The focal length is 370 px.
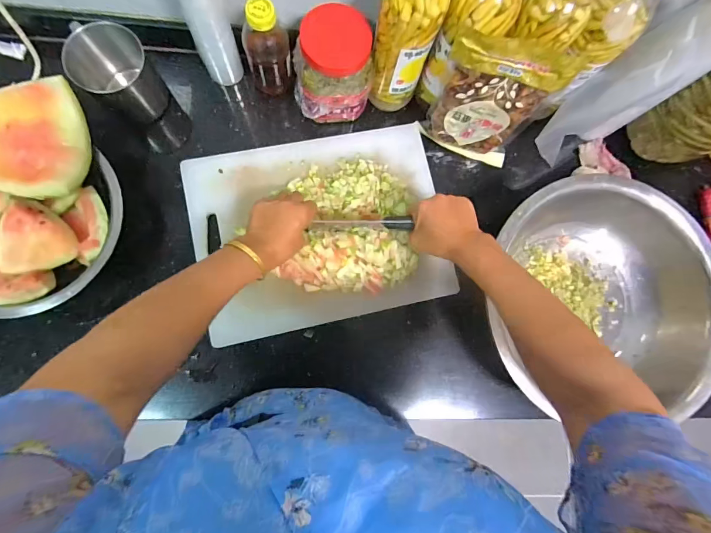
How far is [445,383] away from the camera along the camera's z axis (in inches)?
23.44

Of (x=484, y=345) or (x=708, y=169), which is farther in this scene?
(x=708, y=169)

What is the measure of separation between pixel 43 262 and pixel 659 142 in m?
0.987

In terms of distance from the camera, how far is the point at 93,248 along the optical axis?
49.7 centimetres

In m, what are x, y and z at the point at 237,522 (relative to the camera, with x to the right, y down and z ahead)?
(-0.050, 0.109, 0.156)

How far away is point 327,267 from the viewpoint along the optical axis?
543mm

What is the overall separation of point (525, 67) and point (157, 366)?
21.51 inches

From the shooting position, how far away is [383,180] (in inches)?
23.18

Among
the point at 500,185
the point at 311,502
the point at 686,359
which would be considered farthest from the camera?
the point at 500,185

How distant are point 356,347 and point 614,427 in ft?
1.222

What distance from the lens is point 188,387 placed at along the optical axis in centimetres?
54.6

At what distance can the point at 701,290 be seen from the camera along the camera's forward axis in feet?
1.809

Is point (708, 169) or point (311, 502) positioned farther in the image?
point (708, 169)

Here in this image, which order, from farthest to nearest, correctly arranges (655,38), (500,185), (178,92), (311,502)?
(500,185), (178,92), (655,38), (311,502)

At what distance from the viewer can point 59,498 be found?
17.7 cm

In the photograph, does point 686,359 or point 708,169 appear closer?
point 686,359

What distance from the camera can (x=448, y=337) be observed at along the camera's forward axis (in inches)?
23.60

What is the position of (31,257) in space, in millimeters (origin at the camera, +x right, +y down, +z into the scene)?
(-436, -12, 496)

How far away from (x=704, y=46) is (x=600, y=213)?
253 millimetres

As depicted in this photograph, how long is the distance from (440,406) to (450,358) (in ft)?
0.256

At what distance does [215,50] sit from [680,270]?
0.784 meters

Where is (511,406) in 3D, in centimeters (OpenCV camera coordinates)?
(23.9, 21.4, 56.5)

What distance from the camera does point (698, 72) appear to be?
49.4 cm
